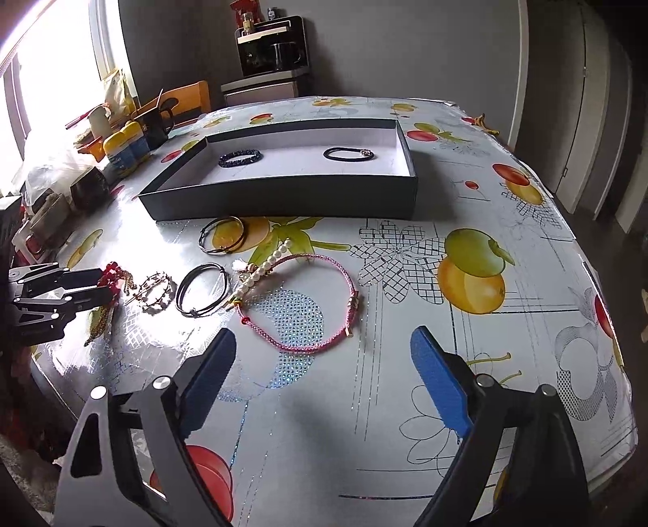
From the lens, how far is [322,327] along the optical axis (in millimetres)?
148

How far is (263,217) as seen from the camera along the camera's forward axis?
0.23 m

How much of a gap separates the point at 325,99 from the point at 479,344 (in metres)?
0.67

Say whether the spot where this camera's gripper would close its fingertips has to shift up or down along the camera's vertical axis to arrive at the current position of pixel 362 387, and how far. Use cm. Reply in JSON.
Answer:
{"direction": "down", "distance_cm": 2.8}

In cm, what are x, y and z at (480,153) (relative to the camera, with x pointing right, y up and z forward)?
(24.4, 17.4, 29.7)

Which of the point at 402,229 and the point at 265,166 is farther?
the point at 265,166

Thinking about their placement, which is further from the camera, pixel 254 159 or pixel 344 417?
pixel 254 159

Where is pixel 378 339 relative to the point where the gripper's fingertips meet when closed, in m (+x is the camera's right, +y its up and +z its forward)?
(0.032, -0.006, 0.009)

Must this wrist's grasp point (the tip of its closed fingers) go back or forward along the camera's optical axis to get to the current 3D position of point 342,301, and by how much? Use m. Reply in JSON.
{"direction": "forward", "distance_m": 0.029}

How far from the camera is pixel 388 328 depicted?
0.14 meters

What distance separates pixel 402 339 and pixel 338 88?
1514 millimetres

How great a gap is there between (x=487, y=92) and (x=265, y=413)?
1727 millimetres

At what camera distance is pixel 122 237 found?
250 millimetres

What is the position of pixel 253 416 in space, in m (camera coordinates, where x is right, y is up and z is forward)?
(-0.037, -0.081, 0.114)

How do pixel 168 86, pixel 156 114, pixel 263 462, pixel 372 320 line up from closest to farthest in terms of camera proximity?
pixel 263 462 → pixel 372 320 → pixel 156 114 → pixel 168 86

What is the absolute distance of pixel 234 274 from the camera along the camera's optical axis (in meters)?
0.18

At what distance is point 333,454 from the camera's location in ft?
0.32

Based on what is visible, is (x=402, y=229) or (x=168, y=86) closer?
(x=402, y=229)

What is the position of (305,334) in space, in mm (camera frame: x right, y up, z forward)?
(-10, -41, 146)

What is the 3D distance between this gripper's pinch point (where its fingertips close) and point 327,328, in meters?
0.02

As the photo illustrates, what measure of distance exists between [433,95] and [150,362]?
5.335 feet

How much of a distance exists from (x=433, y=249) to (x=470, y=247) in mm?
35

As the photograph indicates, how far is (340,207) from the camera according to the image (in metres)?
0.21

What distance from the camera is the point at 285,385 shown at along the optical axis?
12.5 cm

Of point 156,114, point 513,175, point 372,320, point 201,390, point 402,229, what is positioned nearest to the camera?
point 201,390

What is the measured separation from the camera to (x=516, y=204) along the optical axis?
0.686 ft

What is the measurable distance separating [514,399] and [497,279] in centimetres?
12.5
